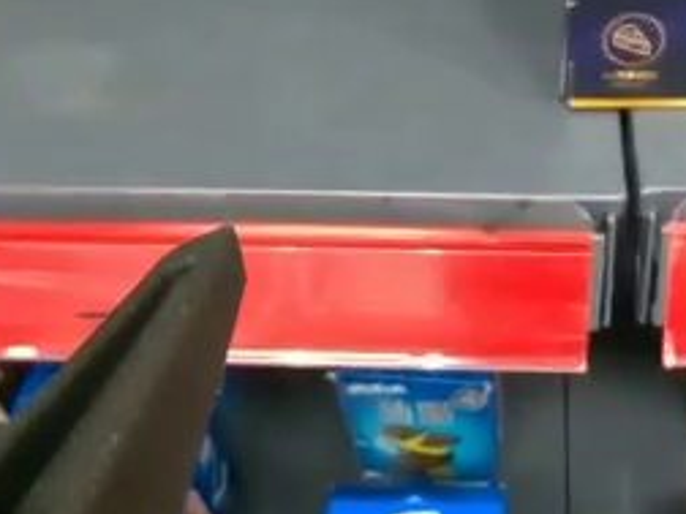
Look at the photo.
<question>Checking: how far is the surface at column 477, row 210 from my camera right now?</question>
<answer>About 22.8 centimetres.</answer>
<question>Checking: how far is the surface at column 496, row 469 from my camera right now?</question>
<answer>About 58.0 centimetres.</answer>
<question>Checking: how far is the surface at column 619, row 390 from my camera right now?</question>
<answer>About 65.2 centimetres.</answer>
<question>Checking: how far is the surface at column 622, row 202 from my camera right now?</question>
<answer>About 22.1 centimetres.</answer>
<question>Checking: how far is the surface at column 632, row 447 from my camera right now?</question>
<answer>About 62.2 centimetres.</answer>
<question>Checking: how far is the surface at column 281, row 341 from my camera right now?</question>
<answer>About 25.1 centimetres.</answer>
